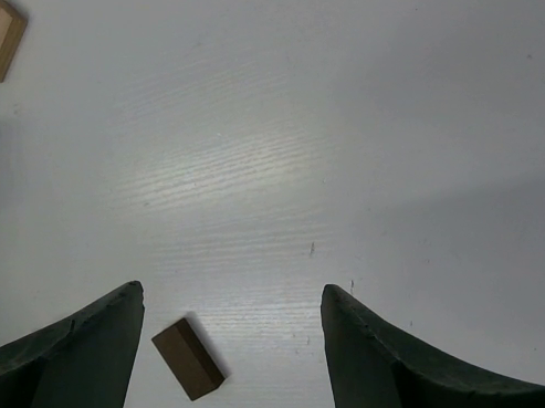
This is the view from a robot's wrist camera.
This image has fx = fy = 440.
How wide does the hand have to open to take the dark brown block at (x=195, y=368) in inches?

1.2 inches

Can u tell how long the dark brown block at (x=195, y=368) is
In inches, please.

2.3 inches

Guess how far the dark brown block at (x=195, y=368) is from the lens. In inches, please.

13.2 inches

